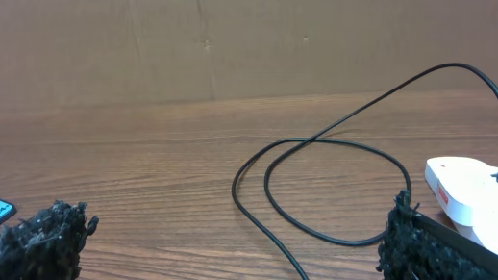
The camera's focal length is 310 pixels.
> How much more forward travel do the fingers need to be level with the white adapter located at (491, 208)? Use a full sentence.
In the gripper's forward direction, the gap from the tips to the white adapter located at (491, 208) measures 5.3 in.
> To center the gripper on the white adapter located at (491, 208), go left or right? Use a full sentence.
The white adapter located at (491, 208) is positioned to the gripper's right.
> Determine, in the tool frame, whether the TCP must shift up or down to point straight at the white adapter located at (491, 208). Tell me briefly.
The gripper should go down.
